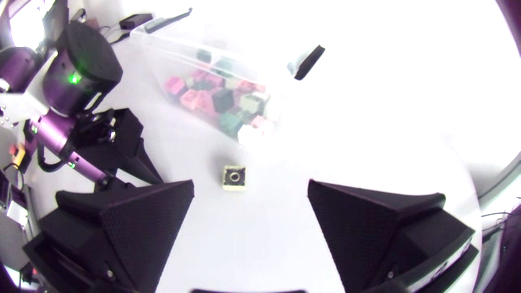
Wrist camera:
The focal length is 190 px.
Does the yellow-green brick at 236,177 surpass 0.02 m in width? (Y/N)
Y
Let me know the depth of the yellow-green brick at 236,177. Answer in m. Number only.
0.259
